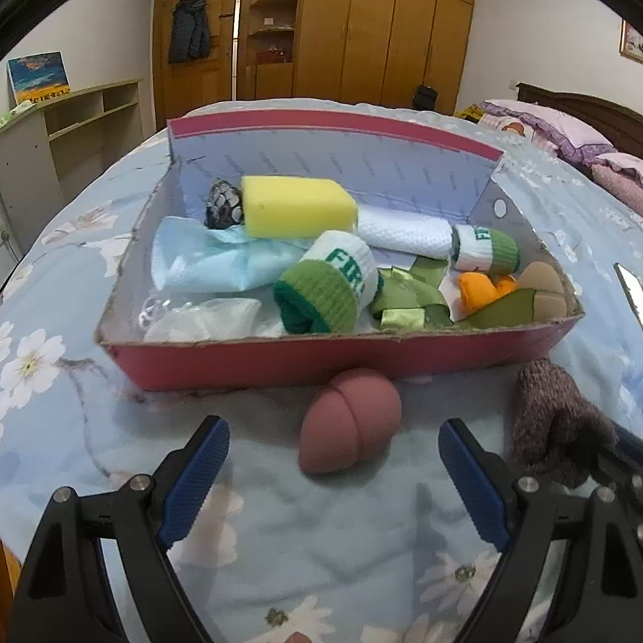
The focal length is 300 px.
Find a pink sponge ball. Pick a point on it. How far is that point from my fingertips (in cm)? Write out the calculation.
Where the fingertips would meet: at (331, 416), depth ~ 13.1 cm
Pink sponge ball: at (354, 416), depth ~ 11.7 cm
Forward = object depth - fingertip depth = 11.7 - 13.1 = -1.4 cm
Right of the fingertips ~ 0.9 cm
Down from the fingertips ~ -0.4 cm
Total distance = sqrt(forward**2 + right**2 + down**2) = sqrt((-1.4)**2 + 0.9**2 + (-0.4)**2) = 1.7 cm
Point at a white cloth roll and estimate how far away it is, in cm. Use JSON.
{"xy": [387, 228], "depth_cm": 20.6}
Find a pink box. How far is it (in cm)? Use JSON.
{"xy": [431, 170], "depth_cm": 22.4}
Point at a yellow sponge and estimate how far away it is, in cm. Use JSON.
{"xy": [280, 206], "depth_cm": 15.5}
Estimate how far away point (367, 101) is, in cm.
217.0
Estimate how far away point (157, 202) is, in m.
0.164
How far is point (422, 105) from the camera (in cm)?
214.2
